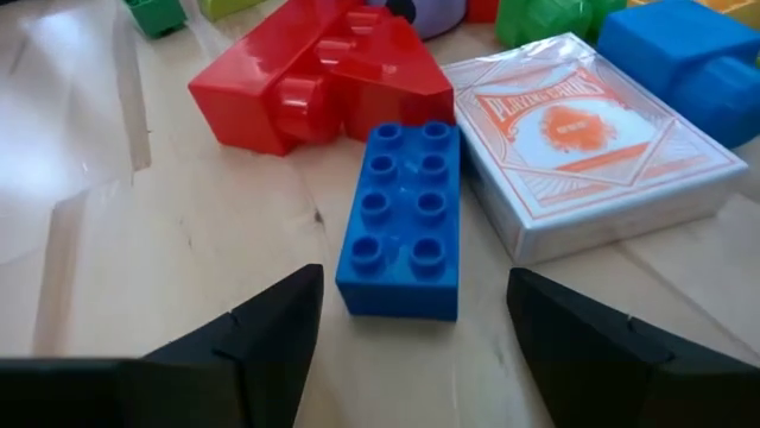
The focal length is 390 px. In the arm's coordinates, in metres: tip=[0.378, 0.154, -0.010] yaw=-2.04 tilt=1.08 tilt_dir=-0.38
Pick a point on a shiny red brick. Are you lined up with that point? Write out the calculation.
Shiny red brick: pixel (315, 71)
Spot straight below the gripper: (417, 282)
Error right in the image ≈ -0.037 m
Error up in the image ≈ 0.098 m
Image right, in the arm's axes = (cos(yaw), sin(yaw)) = (cos(-2.04), sin(-2.04)) = (-0.452, -0.892)
Image up, in the arm's axes = (-sin(yaw), cos(yaw)) = (0.892, -0.452)
Move = error right × image right + error up × image up = -0.037 × (-0.452, -0.892) + 0.098 × (0.892, -0.452) = (0.104, -0.011) m
Goal = tip + move = (0.378, 0.154) + (0.104, -0.011) = (0.482, 0.143) m
Distance to move = √(0.104² + (-0.011)²) = 0.105 m
Lined up (within 0.02 m)? 0.105 ≥ 0.02, so no
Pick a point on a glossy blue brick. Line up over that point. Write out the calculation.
Glossy blue brick: pixel (401, 221)
Spot straight below the gripper: (417, 282)
Error right in the image ≈ -0.004 m
Error up in the image ≈ 0.014 m
Image right, in the arm's axes = (cos(yaw), sin(yaw)) = (cos(-2.04), sin(-2.04)) = (-0.452, -0.892)
Image up, in the arm's axes = (-sin(yaw), cos(yaw)) = (0.892, -0.452)
Move = error right × image right + error up × image up = -0.004 × (-0.452, -0.892) + 0.014 × (0.892, -0.452) = (0.014, -0.003) m
Goal = tip + move = (0.378, 0.154) + (0.014, -0.003) = (0.392, 0.151) m
Distance to move = √(0.014² + (-0.003)²) = 0.014 m
Lined up to begin with (within 0.02 m)? 0.014 < 0.02, so yes
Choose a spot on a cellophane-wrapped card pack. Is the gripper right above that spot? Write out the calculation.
Cellophane-wrapped card pack: pixel (588, 138)
Spot straight below the gripper: (417, 282)
Error right in the image ≈ 0.057 m
Error up in the image ≈ 0.041 m
Image right, in the arm's axes = (cos(yaw), sin(yaw)) = (cos(-2.04), sin(-2.04)) = (-0.452, -0.892)
Image up, in the arm's axes = (-sin(yaw), cos(yaw)) = (0.892, -0.452)
Move = error right × image right + error up × image up = 0.057 × (-0.452, -0.892) + 0.041 × (0.892, -0.452) = (0.011, -0.069) m
Goal = tip + move = (0.378, 0.154) + (0.011, -0.069) = (0.389, 0.085) m
Distance to move = √(0.011² + (-0.069)²) = 0.070 m
Lined up (within 0.02 m)? 0.070 ≥ 0.02, so no
